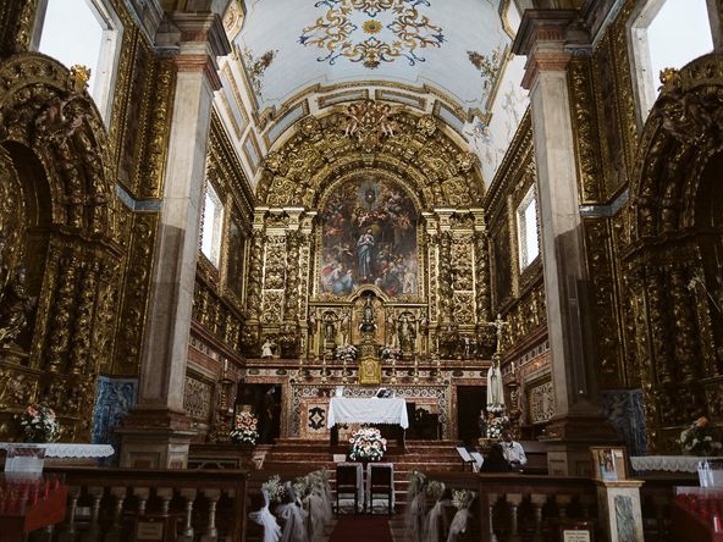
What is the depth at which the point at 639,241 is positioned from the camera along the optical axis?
25.3 ft

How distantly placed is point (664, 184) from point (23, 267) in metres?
7.92

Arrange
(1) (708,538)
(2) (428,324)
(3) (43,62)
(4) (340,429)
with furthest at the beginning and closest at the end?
(2) (428,324)
(4) (340,429)
(3) (43,62)
(1) (708,538)

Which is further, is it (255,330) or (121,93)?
(255,330)

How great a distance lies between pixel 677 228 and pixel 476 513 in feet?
14.7

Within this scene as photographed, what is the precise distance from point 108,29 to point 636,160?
8.06m

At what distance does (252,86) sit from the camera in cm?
1644

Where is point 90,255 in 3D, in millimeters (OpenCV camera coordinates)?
(-3702, -208, 8189)

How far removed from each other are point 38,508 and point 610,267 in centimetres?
785

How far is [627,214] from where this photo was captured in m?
8.44

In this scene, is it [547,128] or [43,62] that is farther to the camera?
[547,128]

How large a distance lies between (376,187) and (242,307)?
19.8 ft

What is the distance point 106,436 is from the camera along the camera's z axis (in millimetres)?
8371

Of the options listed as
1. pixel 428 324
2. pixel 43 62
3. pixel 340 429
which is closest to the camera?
pixel 43 62

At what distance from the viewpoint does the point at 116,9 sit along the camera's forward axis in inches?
364

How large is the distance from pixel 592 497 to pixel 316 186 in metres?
15.8

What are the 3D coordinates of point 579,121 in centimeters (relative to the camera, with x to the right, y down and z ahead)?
(356, -244, 979)

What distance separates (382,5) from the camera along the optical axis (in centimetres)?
1567

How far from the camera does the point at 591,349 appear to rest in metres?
8.69

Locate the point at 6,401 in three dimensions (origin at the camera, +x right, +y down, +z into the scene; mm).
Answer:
(-4008, 1470, 6750)

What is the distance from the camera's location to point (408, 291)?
62.2 feet

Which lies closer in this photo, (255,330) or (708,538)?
(708,538)

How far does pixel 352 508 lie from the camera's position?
1089 centimetres
